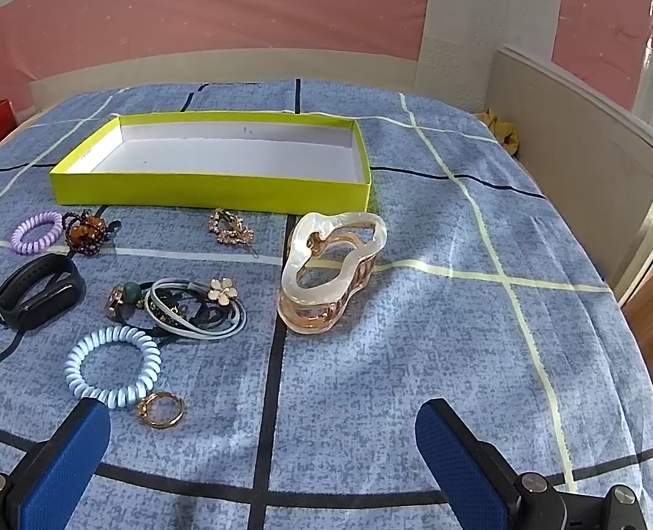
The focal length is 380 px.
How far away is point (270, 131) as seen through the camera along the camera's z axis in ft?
1.296

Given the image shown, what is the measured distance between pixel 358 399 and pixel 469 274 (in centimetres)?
14.1

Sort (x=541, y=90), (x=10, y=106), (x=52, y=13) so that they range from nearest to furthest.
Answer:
(x=541, y=90), (x=52, y=13), (x=10, y=106)

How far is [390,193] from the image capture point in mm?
336

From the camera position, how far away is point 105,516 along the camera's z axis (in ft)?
0.369

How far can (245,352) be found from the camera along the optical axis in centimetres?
19.2

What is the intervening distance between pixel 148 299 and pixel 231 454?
10.0 centimetres

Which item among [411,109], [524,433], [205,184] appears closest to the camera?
[524,433]

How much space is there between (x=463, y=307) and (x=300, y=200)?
142 mm

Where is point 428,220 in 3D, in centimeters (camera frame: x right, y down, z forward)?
(8.5, -3.7, 30.4)

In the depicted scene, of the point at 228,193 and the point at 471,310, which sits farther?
the point at 228,193

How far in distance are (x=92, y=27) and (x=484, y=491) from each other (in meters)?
1.804

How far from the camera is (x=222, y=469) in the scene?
14.2cm

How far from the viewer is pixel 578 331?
0.240 metres

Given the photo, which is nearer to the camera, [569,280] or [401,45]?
[569,280]

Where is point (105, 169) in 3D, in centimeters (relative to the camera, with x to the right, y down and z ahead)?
(-22.3, -10.5, 33.3)

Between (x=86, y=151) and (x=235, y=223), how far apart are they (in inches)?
7.88

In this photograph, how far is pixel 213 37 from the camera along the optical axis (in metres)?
1.237

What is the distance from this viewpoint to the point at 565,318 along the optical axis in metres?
0.249

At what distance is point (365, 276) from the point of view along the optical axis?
0.772ft

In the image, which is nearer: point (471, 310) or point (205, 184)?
point (471, 310)

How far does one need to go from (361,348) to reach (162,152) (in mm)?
301

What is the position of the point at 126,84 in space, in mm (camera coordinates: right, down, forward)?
(-817, -808, 1322)
